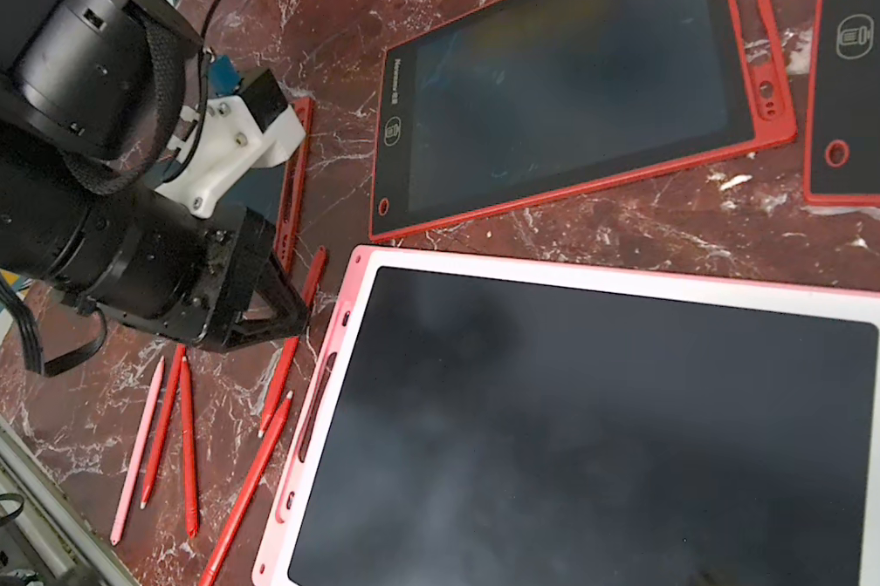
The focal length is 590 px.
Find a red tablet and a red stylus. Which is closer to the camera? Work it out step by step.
Red tablet: at (615, 75), depth ≈ 31.0 cm
Red stylus: at (278, 424), depth ≈ 35.4 cm
Comparison: 31.0 < 35.4
Closer: red tablet
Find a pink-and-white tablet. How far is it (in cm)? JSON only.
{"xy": [569, 434], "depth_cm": 25.7}
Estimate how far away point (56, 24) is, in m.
0.202
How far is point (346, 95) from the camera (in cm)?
43.6
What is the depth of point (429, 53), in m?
0.397
